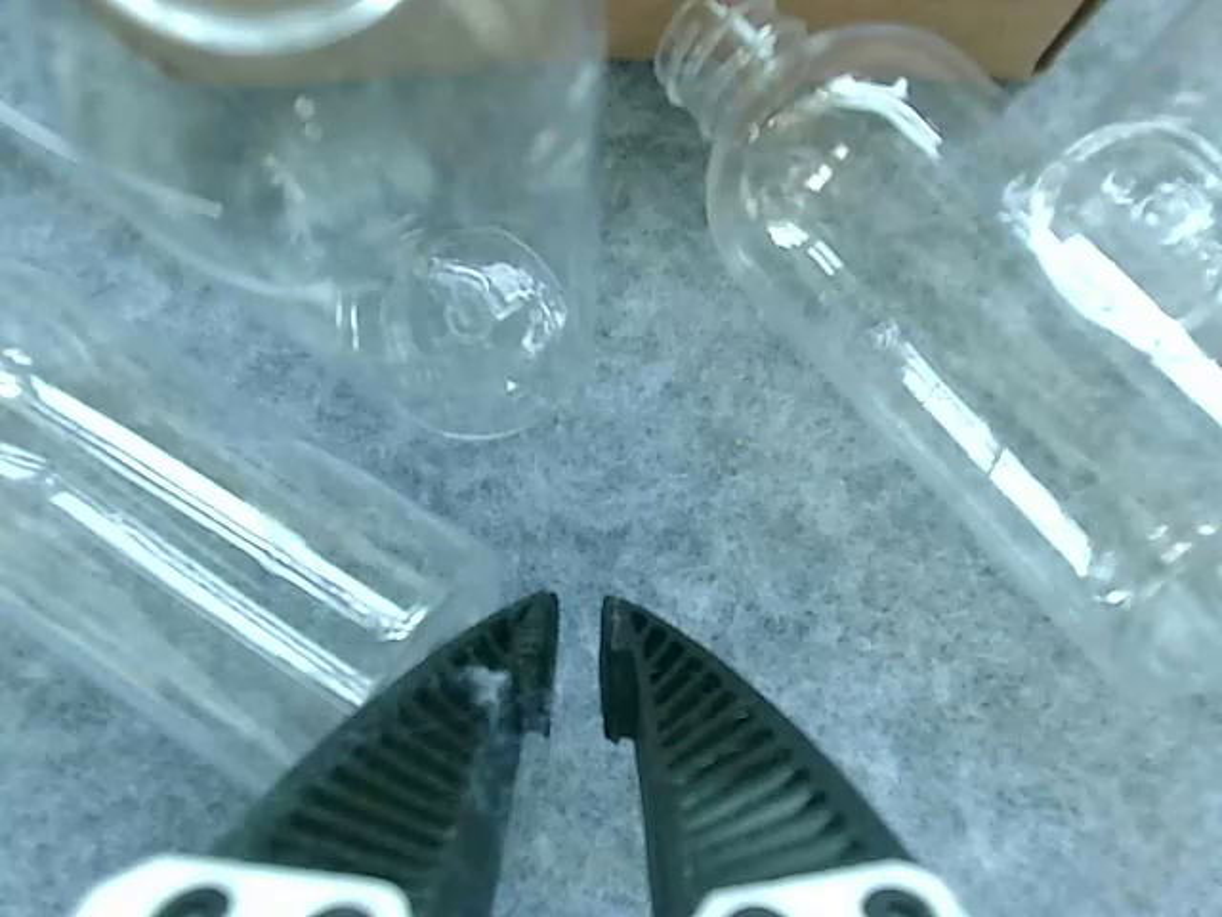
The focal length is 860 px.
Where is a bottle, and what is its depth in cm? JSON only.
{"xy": [239, 583], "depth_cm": 13.8}
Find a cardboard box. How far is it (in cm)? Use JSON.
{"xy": [1016, 37], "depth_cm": 14.2}
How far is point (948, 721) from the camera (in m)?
0.13
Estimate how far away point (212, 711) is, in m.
0.14
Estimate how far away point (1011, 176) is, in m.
0.14
